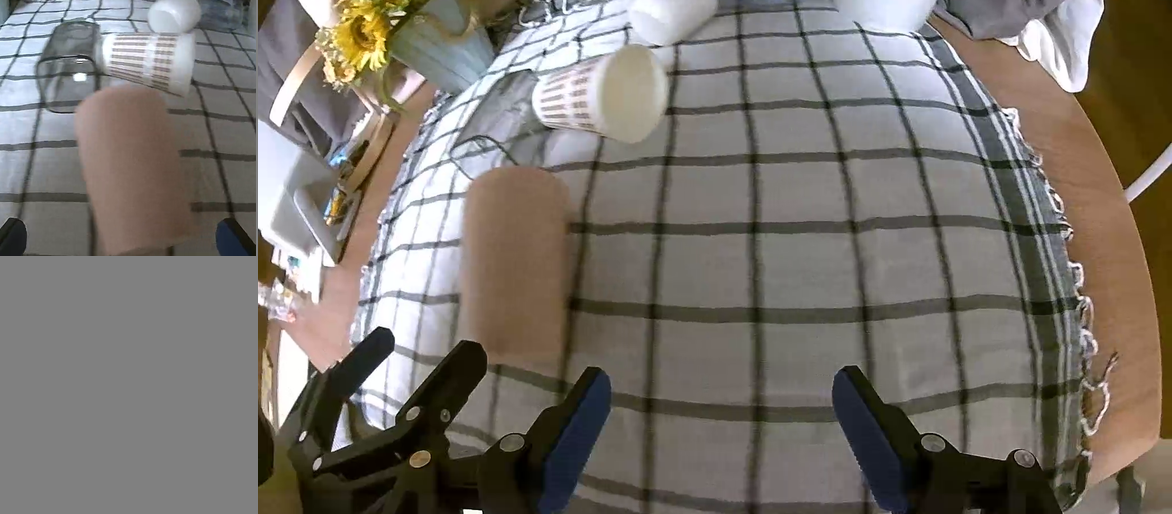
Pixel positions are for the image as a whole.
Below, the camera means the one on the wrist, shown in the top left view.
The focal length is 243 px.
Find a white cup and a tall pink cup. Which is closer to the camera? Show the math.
White cup: pixel (174, 10), depth ≈ 29.6 cm
Tall pink cup: pixel (134, 169), depth ≈ 14.9 cm
Depths: 14.9 < 29.6
Closer to the camera: tall pink cup
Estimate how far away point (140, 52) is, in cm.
23.1
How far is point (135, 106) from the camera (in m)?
0.163
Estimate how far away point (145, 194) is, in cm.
14.3
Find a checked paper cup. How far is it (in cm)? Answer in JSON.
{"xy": [148, 61], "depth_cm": 23.1}
